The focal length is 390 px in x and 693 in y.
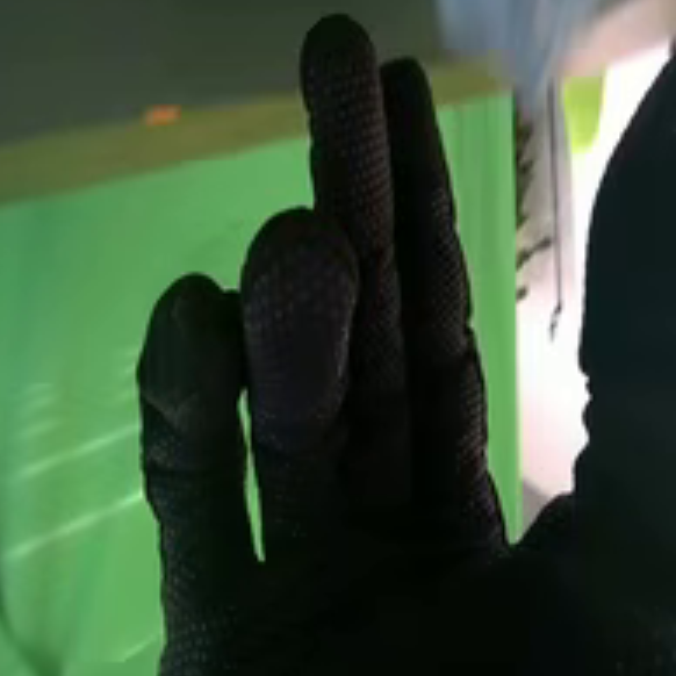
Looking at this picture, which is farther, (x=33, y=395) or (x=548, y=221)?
(x=548, y=221)

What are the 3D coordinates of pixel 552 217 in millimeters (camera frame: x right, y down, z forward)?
(1502, -474, 2684)

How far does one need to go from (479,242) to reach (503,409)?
37.6 cm

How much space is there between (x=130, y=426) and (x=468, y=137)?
3.792ft

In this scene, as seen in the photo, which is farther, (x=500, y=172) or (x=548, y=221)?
(x=548, y=221)

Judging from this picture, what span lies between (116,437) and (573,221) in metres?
2.710

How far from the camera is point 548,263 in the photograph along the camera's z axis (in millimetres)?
2733

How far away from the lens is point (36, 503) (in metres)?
1.065

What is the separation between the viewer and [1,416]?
100.8cm

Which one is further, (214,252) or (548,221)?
(548,221)

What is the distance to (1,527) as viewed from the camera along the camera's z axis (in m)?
1.039

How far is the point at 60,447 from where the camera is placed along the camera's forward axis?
106.7 cm

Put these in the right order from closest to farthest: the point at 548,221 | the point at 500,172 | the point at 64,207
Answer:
the point at 64,207
the point at 500,172
the point at 548,221

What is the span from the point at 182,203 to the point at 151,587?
2.132 ft

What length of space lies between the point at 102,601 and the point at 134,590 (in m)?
0.080

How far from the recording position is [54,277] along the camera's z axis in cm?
100.1

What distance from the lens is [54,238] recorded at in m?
0.988

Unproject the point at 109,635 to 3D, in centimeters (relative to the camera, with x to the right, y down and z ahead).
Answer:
(-66.4, 48.8, 117.2)

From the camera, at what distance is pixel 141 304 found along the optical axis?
1075 mm

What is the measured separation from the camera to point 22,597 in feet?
3.534

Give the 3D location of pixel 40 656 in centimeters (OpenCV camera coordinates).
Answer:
(-81.2, 48.9, 110.6)

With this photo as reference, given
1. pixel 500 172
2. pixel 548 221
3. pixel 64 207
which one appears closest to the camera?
pixel 64 207

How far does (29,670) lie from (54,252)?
0.648 meters
